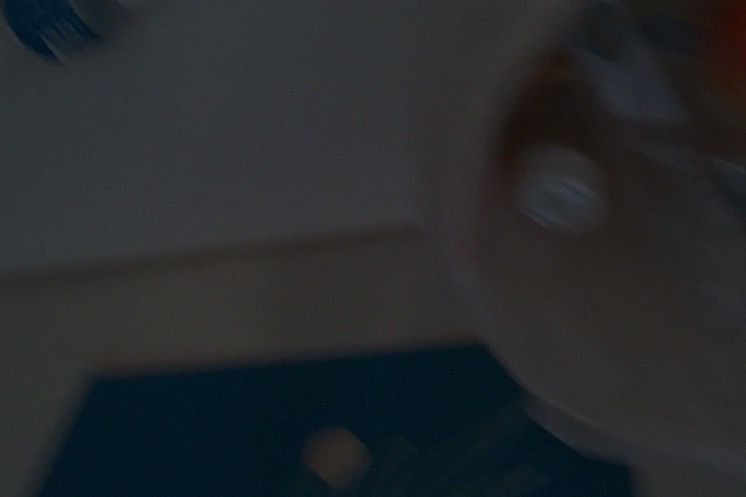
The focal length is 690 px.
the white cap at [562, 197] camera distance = 276 mm
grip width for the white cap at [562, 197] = 35 mm
